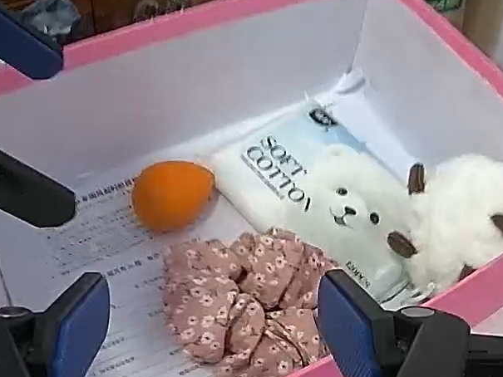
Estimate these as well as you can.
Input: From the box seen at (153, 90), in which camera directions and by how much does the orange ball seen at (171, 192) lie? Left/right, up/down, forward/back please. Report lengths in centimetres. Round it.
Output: Right: 1 centimeter, down: 6 centimeters and back: 1 centimeter
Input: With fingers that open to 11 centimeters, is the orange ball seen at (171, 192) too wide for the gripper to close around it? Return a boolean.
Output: False
